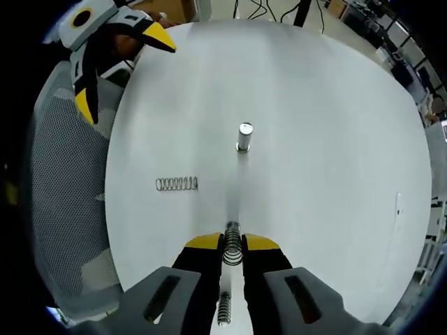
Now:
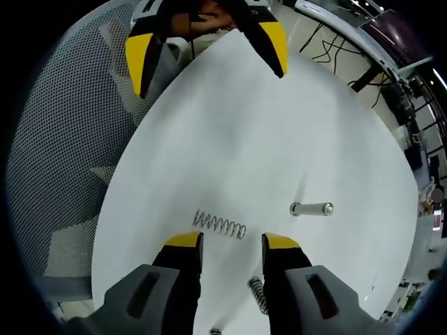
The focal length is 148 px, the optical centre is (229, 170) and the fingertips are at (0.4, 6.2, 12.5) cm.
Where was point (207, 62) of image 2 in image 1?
[142, 70]
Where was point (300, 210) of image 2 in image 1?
[248, 146]
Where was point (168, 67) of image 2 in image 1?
[113, 92]
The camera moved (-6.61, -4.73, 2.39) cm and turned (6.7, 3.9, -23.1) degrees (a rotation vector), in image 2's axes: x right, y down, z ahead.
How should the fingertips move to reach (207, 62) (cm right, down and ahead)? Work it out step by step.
Match in image 1: (142, 70)
Lens distortion: too large to triangulate
Depth ≈ 20.0 cm
Right of the camera ≈ -3.6 cm
Down from the camera ≈ -18.2 cm
From the fingertips = (right, down, depth) - fingertips = (-3.6, -18.2, 20.0) - (0.4, 6.2, 12.5) = (-4.0, -24.4, 7.5) cm
Would the fingertips close on that exact spot? no
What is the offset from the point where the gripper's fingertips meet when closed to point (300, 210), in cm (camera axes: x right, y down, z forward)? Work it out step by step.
Match in image 1: (248, 146)
Lens distortion: too large to triangulate
Depth ≈ 14.1 cm
Right of the camera ≈ 7.6 cm
Down from the camera ≈ 4.3 cm
From the fingertips = (right, down, depth) - fingertips = (7.6, 4.3, 14.1) - (0.4, 6.2, 12.5) = (7.2, -1.9, 1.6) cm
Would the fingertips close on that exact spot? no
